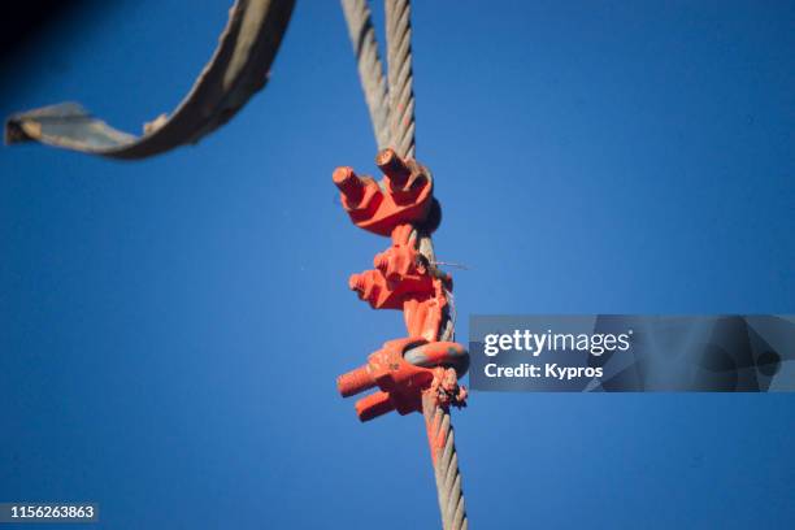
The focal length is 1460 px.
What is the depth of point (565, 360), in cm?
115.7
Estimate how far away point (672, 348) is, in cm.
118.3
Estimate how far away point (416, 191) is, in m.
0.928
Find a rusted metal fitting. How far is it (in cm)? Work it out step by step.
Location: (405, 376)
Endpoints: (342, 394), (468, 357)
Span in pixels = √((468 - 342)² + (394 - 357)²) = 131 px
True span ≈ 8.0 cm
Depth = focal length × true span / span in pixels = 1460 × 8.0 / 131 = 89.2 cm
